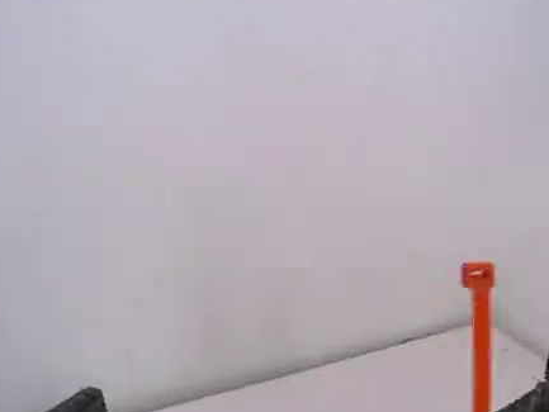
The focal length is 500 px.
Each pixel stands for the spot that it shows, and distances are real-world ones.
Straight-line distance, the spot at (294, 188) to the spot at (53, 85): 273 mm.
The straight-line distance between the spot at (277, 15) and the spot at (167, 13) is 111 mm.
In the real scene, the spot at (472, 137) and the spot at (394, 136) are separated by 178 mm, point to point.
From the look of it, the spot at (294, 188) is 582 mm from the camera.
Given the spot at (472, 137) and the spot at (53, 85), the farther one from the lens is the spot at (472, 137).
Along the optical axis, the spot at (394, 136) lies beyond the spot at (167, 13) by 212 mm.
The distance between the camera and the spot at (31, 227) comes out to 434 mm.
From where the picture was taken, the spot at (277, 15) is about 495 mm away.
